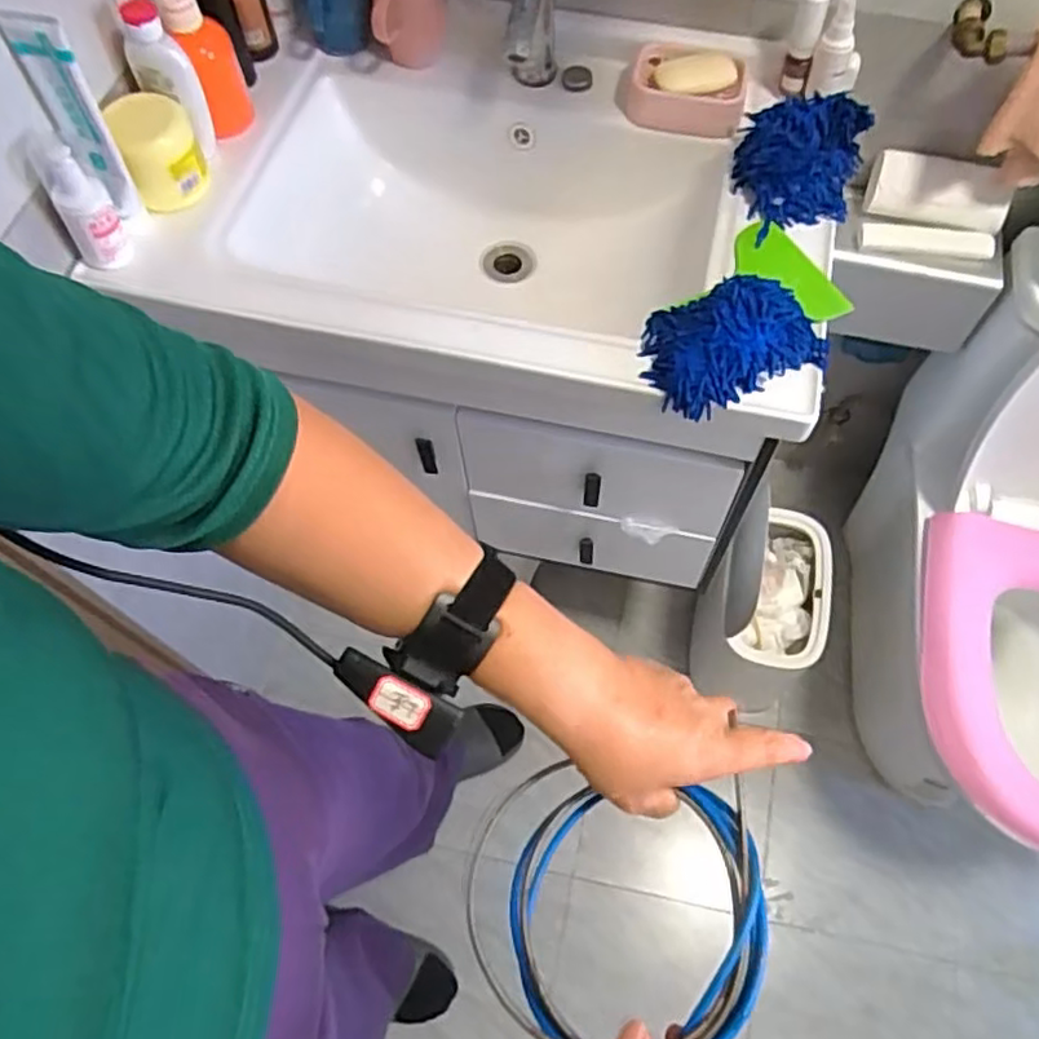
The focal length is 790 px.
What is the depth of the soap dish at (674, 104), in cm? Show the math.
Edge pixels: (618, 91), (746, 91)
Real size ≈ 13.8 cm
Size in pixels = 746 - 618 = 128 px
Depth = focal length · real size / size in pixels = 790 · 13.8 / 128 = 85.2 cm
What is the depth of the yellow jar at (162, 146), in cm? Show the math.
Edge pixels: (133, 92), (187, 207)
Real size ≈ 12.4 cm
Size in pixels = √((187 - 133)² + (207 - 92)²) = 127 px
Depth = focal length · real size / size in pixels = 790 · 12.4 / 127 = 77.1 cm
